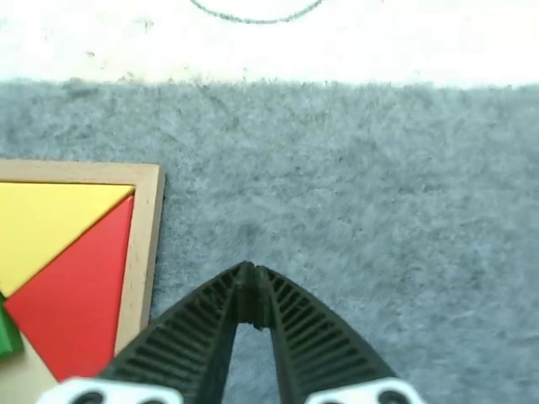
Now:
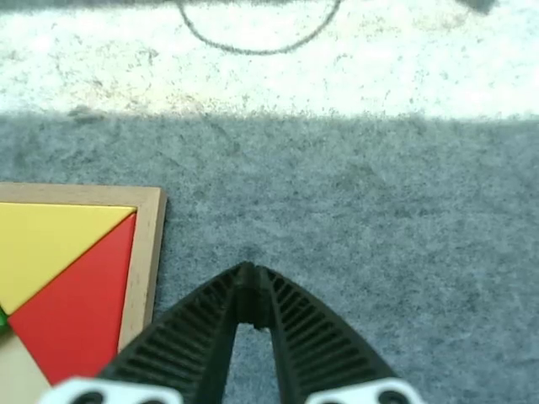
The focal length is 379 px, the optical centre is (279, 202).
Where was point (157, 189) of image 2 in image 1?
[156, 167]
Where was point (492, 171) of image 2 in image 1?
[500, 146]
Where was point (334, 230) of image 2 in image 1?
[337, 206]
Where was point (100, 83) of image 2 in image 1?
[94, 54]
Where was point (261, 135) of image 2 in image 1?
[261, 108]
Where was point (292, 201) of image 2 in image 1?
[294, 177]
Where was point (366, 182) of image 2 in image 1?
[370, 158]
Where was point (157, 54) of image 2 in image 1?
[153, 23]
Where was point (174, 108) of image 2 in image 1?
[171, 80]
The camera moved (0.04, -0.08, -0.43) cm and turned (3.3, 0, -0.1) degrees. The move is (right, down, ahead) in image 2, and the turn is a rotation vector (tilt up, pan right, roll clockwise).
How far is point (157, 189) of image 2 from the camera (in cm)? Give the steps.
Match in image 1: (156, 167)
Lens distortion: small
Without the rotation = (156, 167) rotated by (-3.3, 0, 0.1) degrees = (156, 189)
Shift in x = 156 - 157 = -1 px, too small to triangulate
Depth by eye ≈ 17.1 cm
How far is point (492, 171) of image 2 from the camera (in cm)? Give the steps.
Match in image 1: (500, 146)
Lens distortion: small
Without the rotation = (500, 146) rotated by (-3.3, 0, 0.1) degrees = (499, 169)
Shift in x = 499 - 492 = 7 px, too small to triangulate
Depth by eye ≈ 17.7 cm
